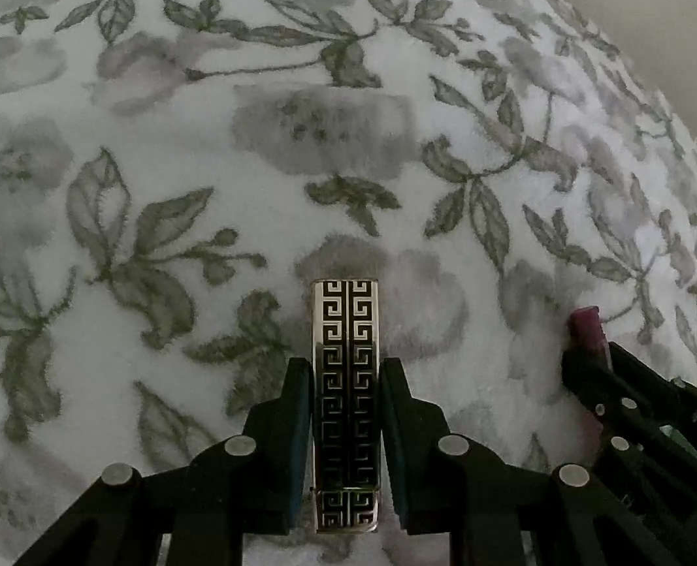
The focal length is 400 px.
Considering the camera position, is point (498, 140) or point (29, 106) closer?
point (29, 106)

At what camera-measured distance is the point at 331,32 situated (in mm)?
167

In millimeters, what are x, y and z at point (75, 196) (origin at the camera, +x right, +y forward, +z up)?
(-100, 120, 31)

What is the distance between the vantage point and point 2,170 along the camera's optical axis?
11.2cm

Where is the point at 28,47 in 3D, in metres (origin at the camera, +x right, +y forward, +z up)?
(-0.157, 0.123, 0.114)

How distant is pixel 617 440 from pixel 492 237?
98 mm

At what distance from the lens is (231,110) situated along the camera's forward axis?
139 mm

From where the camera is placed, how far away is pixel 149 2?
146mm

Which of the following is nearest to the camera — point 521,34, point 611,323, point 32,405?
point 32,405

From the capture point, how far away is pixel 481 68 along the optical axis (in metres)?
0.19

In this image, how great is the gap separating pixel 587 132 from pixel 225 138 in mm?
208

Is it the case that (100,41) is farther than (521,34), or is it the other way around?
(521,34)

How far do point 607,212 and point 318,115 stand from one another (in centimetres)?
16.5

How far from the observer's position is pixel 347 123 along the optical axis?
0.15 meters

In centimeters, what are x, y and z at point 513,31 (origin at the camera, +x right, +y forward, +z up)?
(11.0, 20.9, 16.3)

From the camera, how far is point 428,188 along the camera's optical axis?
160mm

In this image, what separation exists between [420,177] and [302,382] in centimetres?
9.9

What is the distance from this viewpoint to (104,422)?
109 mm

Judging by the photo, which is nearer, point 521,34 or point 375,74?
point 375,74

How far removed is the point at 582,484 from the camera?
6.4 centimetres

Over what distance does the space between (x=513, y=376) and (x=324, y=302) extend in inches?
3.51

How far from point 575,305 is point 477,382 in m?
0.07

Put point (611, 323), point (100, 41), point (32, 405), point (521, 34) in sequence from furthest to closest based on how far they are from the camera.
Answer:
point (521, 34), point (611, 323), point (100, 41), point (32, 405)
